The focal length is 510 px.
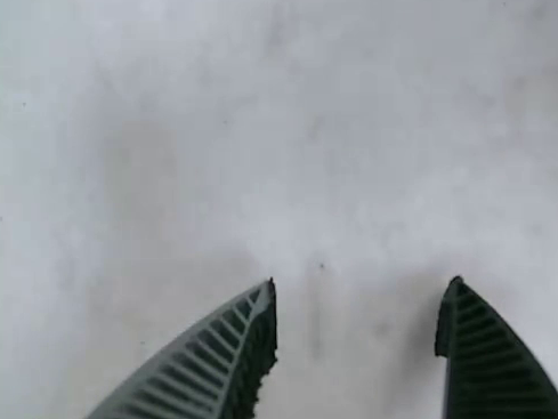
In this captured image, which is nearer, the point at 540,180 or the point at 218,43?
the point at 540,180

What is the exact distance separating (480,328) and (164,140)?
116 mm

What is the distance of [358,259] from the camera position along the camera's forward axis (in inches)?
5.73

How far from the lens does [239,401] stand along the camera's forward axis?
10.2 cm

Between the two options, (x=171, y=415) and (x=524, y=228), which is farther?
(x=524, y=228)

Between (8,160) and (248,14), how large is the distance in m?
0.107

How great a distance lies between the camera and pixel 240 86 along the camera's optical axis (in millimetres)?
165

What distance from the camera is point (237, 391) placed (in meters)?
0.102

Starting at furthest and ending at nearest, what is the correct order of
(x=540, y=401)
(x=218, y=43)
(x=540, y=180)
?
(x=218, y=43), (x=540, y=180), (x=540, y=401)

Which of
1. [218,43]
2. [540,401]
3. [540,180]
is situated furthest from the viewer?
[218,43]

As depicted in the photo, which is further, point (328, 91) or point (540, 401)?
point (328, 91)

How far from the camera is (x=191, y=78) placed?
0.566ft

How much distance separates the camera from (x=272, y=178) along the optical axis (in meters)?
0.158

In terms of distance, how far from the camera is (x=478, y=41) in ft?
0.454

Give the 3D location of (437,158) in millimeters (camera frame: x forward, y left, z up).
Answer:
(140, -44, 14)

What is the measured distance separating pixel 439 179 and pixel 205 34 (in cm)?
9.1

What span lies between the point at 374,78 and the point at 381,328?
0.071 m

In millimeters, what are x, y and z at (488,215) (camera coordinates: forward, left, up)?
(134, -55, -2)

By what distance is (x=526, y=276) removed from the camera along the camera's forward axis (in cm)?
12.9

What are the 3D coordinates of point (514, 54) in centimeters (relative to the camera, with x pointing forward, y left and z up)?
(13.4, -6.3, 4.1)

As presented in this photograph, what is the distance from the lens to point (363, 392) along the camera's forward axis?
0.142m

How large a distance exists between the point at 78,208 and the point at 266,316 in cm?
9.7

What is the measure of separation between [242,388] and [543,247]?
3.24 inches
